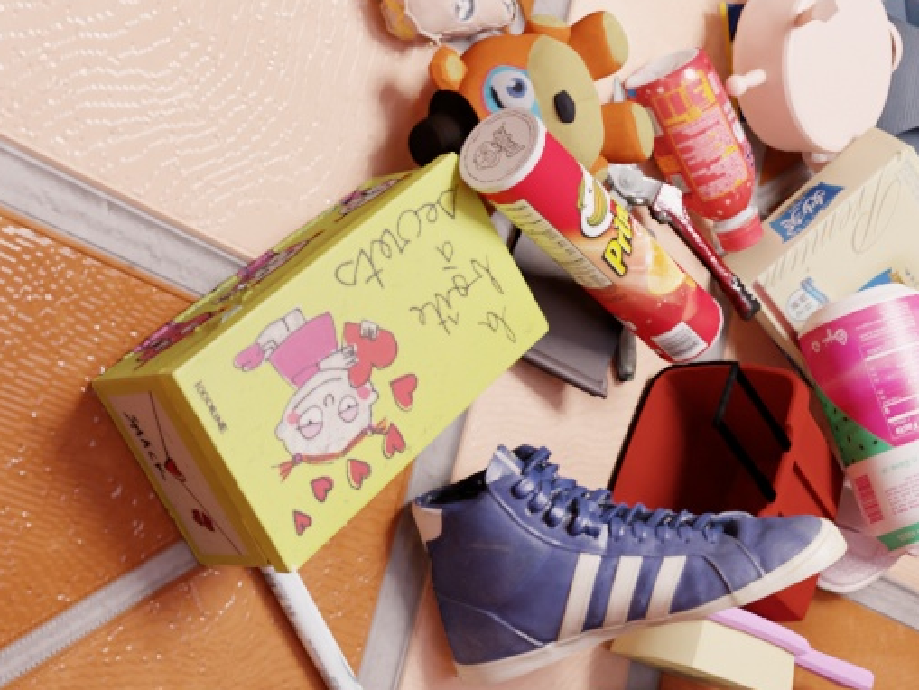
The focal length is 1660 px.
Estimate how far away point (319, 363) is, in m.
0.825
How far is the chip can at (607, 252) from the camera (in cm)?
96.1
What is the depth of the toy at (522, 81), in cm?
98.6
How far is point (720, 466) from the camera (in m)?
0.973
